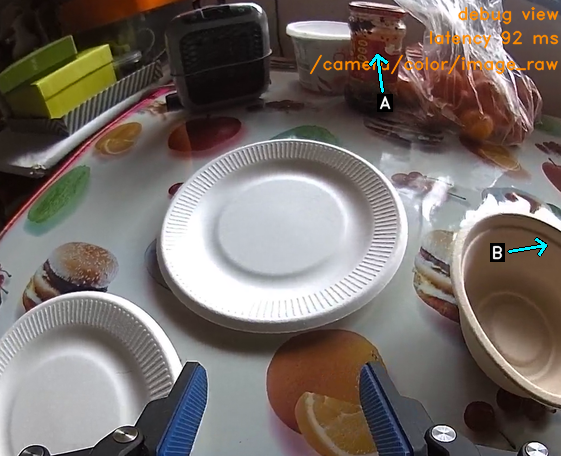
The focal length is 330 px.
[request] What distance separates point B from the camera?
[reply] ~17.4cm
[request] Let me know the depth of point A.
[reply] ~32.4cm
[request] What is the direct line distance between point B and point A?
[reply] ~25.9cm
